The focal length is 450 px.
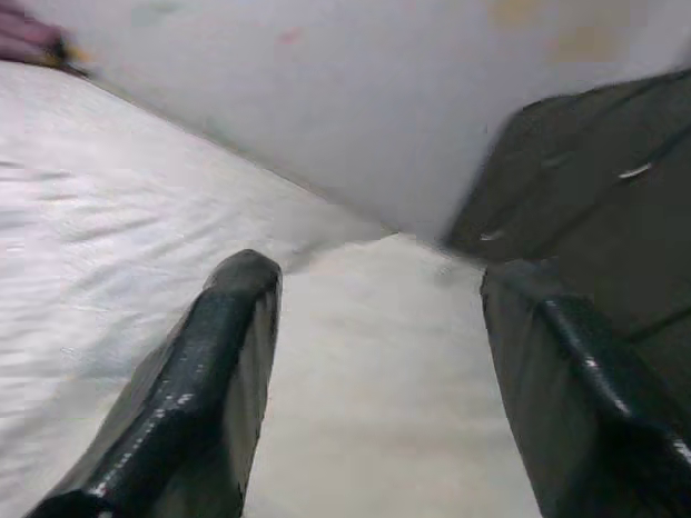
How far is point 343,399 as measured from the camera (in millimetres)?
217

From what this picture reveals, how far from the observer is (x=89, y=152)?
0.833 metres

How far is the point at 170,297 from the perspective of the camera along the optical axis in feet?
1.626

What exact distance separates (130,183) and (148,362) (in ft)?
2.652

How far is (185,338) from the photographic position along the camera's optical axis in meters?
0.064

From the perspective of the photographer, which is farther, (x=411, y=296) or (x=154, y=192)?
(x=154, y=192)

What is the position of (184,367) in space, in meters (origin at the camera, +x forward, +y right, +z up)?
(0.060, -0.021, -0.014)

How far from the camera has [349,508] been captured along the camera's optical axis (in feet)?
0.568

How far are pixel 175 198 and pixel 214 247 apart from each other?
19.1cm

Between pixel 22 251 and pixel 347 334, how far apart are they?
376 mm

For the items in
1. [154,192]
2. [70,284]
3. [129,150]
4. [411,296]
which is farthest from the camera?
[129,150]

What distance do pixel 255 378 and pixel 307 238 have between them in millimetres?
847

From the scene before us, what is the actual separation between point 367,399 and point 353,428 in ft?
0.076

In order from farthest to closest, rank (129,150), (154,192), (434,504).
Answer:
(129,150)
(154,192)
(434,504)

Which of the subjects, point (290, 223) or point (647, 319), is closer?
point (647, 319)

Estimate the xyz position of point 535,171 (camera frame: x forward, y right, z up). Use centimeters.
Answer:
(85.6, 36.1, 16.6)

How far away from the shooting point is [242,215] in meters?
0.871

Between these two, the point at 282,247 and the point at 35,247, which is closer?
the point at 35,247

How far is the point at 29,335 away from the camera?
1.165 ft

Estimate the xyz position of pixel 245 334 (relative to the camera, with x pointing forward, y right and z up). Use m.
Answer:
(0.066, -0.014, -0.011)

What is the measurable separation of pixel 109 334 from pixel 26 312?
6.5cm

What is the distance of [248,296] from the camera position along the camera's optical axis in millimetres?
73

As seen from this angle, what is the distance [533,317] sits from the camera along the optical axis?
75 millimetres
